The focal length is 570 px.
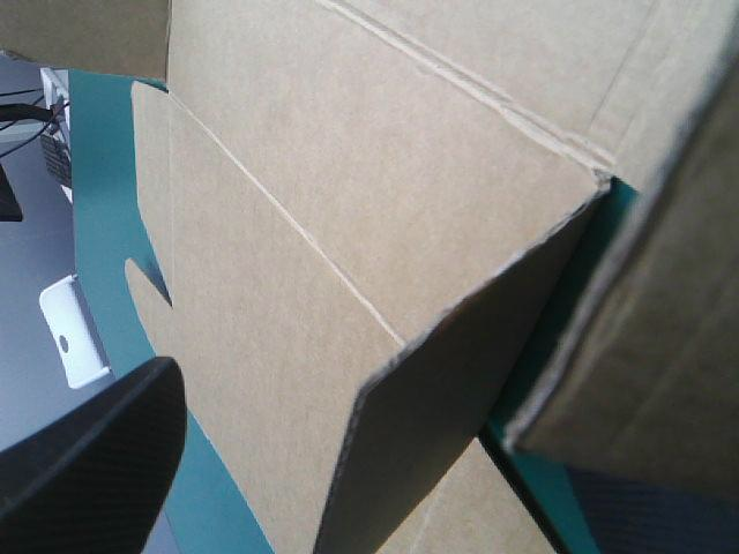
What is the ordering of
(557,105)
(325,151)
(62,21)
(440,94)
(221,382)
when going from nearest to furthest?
(557,105)
(440,94)
(325,151)
(62,21)
(221,382)

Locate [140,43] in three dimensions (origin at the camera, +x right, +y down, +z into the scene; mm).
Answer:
(-134, -122, 339)

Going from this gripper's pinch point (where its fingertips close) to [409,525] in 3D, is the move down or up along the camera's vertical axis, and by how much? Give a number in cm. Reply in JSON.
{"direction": "down", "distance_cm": 8.4}

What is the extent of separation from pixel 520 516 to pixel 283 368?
16.1 centimetres

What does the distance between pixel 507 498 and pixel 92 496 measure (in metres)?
0.142

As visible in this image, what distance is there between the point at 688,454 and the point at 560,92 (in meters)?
0.088

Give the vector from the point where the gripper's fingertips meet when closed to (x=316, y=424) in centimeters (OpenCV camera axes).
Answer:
(-2.8, 5.8, 17.3)

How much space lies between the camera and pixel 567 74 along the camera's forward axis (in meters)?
0.137

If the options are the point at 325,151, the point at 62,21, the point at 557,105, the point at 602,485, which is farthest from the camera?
the point at 62,21

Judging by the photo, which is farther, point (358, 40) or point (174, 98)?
point (174, 98)

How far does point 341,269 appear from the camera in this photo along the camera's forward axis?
24.2cm

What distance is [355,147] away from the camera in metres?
0.215

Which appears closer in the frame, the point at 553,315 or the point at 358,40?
the point at 553,315

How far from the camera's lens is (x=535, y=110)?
0.482 feet

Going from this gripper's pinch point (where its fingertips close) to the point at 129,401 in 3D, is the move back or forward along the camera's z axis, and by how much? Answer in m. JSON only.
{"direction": "back", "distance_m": 0.025}

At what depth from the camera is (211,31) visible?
0.292 meters

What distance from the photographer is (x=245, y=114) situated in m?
0.282

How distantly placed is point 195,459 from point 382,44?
441 millimetres

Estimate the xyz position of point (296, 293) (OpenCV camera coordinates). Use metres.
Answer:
(-0.036, 0.021, 0.281)

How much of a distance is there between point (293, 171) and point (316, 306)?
6.3 centimetres

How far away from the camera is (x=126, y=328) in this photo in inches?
24.79

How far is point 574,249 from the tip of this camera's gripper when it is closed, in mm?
66

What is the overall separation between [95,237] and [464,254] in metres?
0.588

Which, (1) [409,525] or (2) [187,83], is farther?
(2) [187,83]

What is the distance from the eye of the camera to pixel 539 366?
16.7 cm

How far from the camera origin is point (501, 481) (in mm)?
189

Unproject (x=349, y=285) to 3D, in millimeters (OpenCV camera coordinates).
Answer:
(-8, 15, 239)
